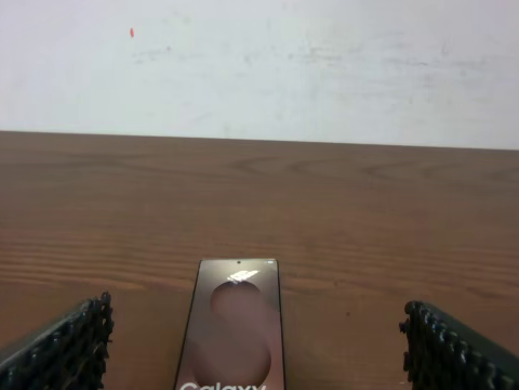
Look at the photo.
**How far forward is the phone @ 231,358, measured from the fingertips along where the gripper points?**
Roughly 4.3 inches

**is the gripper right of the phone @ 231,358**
Yes

